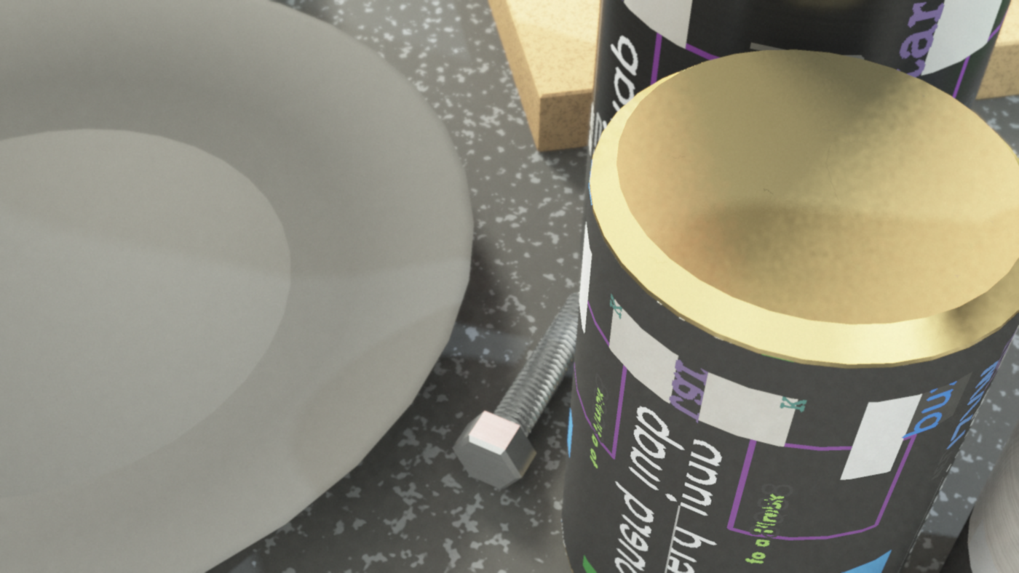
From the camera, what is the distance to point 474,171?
14.33 inches

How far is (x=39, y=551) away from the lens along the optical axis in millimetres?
261

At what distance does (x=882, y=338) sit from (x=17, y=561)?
7.21 inches

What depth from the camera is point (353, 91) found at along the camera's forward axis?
1.172 feet

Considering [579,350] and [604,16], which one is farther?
[604,16]

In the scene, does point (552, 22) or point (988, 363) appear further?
point (552, 22)

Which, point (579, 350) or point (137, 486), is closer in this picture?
point (579, 350)

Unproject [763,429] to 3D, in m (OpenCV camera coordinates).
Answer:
(0.039, 0.022, 0.192)

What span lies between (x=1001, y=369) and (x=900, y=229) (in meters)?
0.143

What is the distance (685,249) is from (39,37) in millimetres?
265

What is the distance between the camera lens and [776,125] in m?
0.208

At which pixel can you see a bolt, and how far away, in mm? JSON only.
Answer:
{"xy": [506, 431], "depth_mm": 280}

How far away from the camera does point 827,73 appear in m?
0.218

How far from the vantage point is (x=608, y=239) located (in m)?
0.194

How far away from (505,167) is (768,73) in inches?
6.09

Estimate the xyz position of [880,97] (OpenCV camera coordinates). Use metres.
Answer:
(0.064, -0.033, 0.214)

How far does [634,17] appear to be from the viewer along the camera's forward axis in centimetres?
25.9

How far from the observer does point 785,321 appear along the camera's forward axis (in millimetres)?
179
